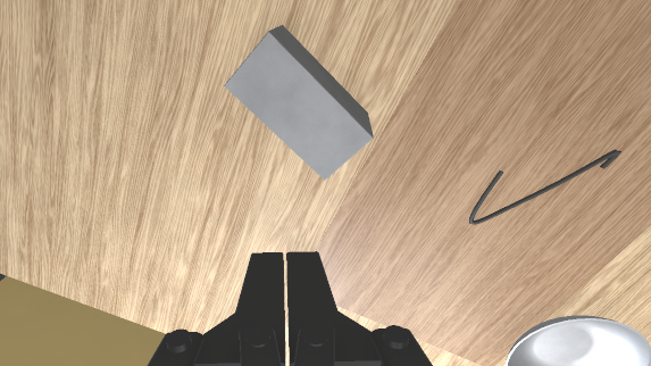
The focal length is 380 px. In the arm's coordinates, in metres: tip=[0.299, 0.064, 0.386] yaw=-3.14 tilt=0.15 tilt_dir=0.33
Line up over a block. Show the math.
Block: pixel (301, 102)
Spot straight below the gripper: (326, 68)
Error right in the picture ≈ -0.019 m
Error up in the picture ≈ -0.016 m
Picture right, in the arm's axes = (cos(yaw), sin(yaw)) = (cos(-3.14), sin(-3.14)) = (-1.000, -0.002)
Picture up, in the arm's axes = (-sin(yaw), cos(yaw)) = (0.002, -1.000)
Move = error right * picture right + error up * picture up = -0.019 * (-1.000, -0.002) + (-0.016) * (0.002, -1.000) = (0.019, 0.016) m
New position = tip + move = (0.299, 0.064) + (0.019, 0.016) = (0.318, 0.080) m
Distance to move = sqrt(0.019^2 + 0.016^2) = 0.025 m
Lined up before moving (within 0.02 m)? 0.025 >= 0.02, so no
